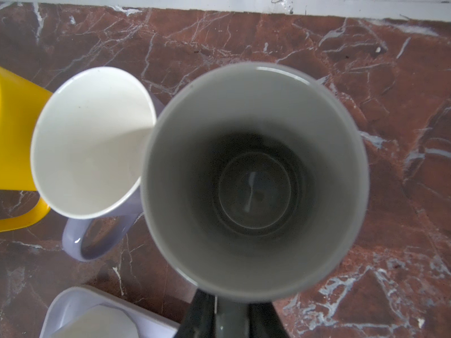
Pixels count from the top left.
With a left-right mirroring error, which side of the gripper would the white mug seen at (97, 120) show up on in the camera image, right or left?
Right
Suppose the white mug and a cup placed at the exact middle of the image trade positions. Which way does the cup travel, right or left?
Left
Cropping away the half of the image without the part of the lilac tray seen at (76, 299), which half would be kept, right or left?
Left
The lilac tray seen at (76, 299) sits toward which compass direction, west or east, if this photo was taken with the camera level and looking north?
West
